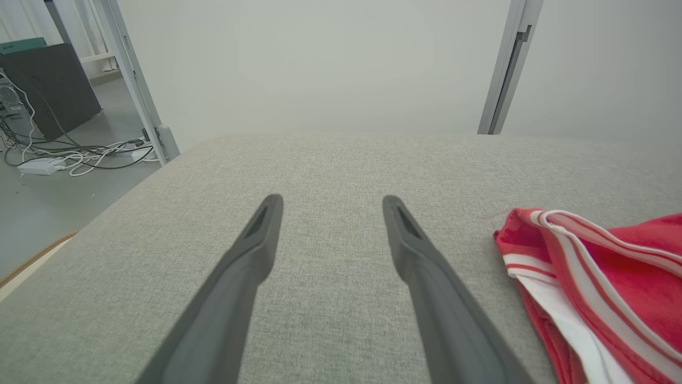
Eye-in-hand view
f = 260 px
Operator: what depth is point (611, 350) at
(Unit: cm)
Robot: 12.3 cm
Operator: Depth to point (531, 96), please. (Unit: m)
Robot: 0.647 m
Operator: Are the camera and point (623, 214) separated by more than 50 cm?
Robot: Nope
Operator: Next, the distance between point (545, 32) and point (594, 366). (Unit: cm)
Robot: 70.3 cm
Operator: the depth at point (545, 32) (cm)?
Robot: 56.7 cm
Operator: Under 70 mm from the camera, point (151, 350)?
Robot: Nope
